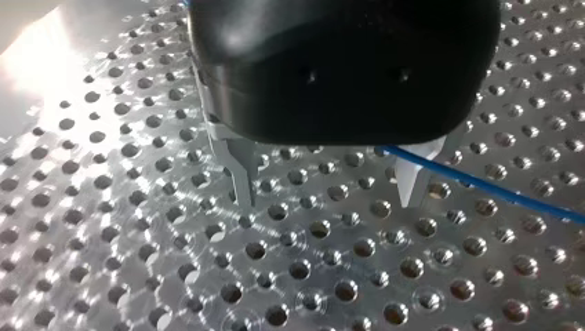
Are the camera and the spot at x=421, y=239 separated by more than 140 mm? Yes
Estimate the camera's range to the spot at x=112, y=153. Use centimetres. Approximately 20.4 cm
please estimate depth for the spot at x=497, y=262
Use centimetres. Approximately 16.9 cm
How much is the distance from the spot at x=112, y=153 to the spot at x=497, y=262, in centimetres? Approximately 18.0 cm
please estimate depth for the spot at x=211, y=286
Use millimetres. Approximately 168 mm
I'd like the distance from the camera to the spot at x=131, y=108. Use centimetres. Approximately 21.9 cm
